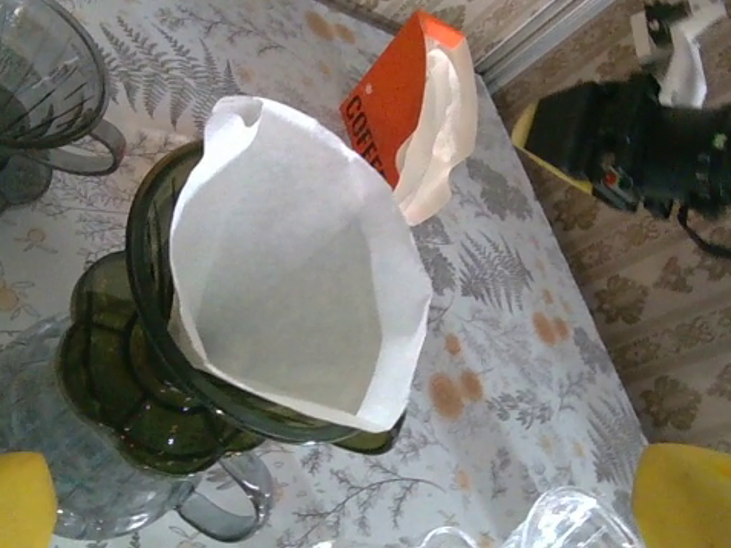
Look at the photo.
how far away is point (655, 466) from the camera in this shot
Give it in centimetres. 9.1 cm
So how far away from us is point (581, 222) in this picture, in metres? 0.850 m
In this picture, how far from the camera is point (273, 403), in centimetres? 16.1 cm
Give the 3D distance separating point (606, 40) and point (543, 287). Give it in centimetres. 37.7 cm
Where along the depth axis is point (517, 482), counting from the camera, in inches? 20.3 in
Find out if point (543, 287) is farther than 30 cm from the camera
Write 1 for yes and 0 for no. 1
